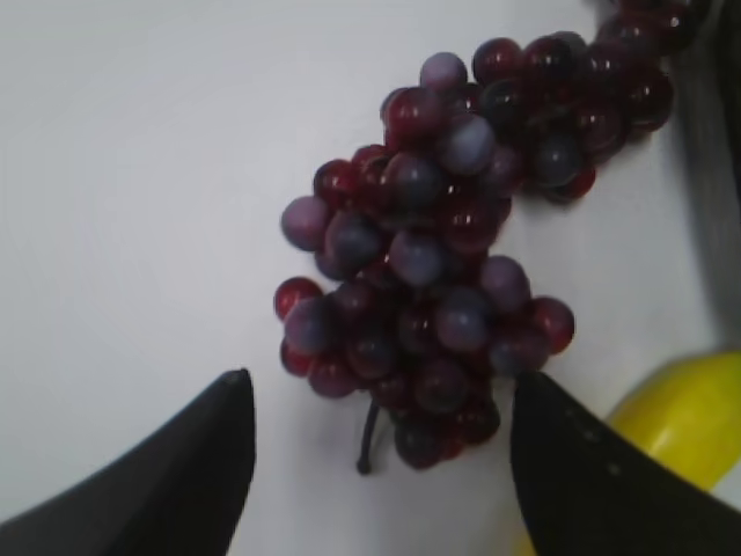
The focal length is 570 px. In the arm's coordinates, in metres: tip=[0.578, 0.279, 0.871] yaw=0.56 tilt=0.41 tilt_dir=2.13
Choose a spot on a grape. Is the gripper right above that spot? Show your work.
Grape: at (446, 266)
Where the gripper would land: (381, 373)
Error right in the image ≈ 0.019 m
Error up in the image ≈ 0.034 m
Image right, in the arm's axes = (cos(yaw), sin(yaw)) = (cos(0.56), sin(0.56)) = (0.847, 0.531)
Image up, in the arm's axes = (-sin(yaw), cos(yaw)) = (-0.531, 0.847)
Move = error right * image right + error up * image up = 0.019 * (0.847, 0.531) + 0.034 * (-0.531, 0.847) = (-0.002, 0.039) m
Goal = tip + move = (0.578, 0.279) + (-0.002, 0.039) = (0.576, 0.318) m
Length of the move = sqrt((-0.002)^2 + 0.039^2) = 0.039 m
Lined up (within 0.02 m)? 0.039 >= 0.02, so no
